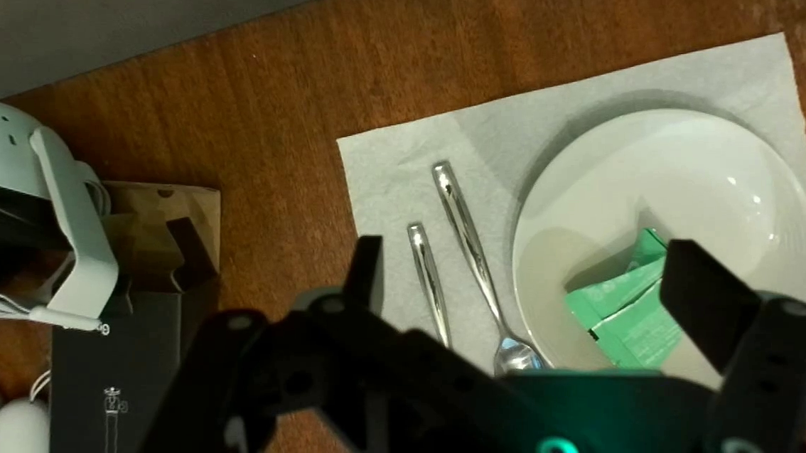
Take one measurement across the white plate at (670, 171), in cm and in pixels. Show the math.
Real span ≈ 21.0 cm
Edge pixels: (514, 276), (796, 180)
Apparent span = √((796 − 514)² + (276 − 180)²) = 298 px
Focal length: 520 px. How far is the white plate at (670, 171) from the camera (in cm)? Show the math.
Depth = focal length × real span / apparent span = 520 × 21.0 / 298 = 36.6 cm
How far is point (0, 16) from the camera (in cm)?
116.8
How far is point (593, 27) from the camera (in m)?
0.39
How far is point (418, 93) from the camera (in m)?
0.40
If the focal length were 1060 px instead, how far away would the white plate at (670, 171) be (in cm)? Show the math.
Depth = focal length × real span / apparent span = 1060 × 21.0 / 298 = 74.7 cm
